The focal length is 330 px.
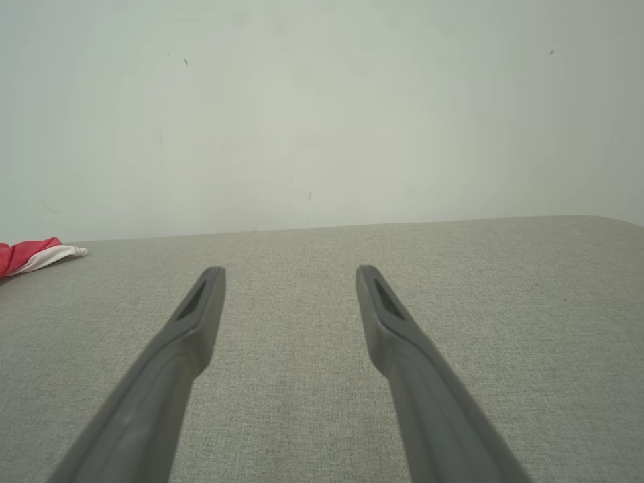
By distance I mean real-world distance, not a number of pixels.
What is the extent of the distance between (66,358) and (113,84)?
0.49m

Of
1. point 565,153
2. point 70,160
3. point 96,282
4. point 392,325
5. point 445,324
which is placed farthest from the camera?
point 70,160

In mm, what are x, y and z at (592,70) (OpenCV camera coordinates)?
(406, -256, 495)

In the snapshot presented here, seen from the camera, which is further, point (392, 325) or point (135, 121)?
point (135, 121)

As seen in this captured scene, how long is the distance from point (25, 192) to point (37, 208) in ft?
0.13

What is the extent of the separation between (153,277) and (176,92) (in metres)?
0.35

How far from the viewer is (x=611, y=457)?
175 mm

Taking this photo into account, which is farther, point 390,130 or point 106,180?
point 106,180

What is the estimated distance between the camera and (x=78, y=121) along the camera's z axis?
57.3 cm

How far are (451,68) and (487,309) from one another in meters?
0.40

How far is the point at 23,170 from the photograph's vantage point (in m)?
0.62

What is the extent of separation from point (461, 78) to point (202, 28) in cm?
41.2

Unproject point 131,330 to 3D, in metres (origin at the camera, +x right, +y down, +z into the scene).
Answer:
(-0.168, 0.078, 0.279)

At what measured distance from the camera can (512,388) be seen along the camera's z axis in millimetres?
213

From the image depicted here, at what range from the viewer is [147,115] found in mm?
562

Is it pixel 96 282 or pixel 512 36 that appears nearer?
pixel 96 282

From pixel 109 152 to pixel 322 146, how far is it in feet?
1.33

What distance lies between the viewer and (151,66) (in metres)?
0.53

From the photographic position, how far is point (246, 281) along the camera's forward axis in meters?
0.34

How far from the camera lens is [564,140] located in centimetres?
54.1

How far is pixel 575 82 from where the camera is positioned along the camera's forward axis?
0.51m

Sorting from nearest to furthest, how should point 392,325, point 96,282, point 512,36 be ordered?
point 392,325
point 96,282
point 512,36

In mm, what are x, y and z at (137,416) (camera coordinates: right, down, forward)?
(-35, 33, 59)
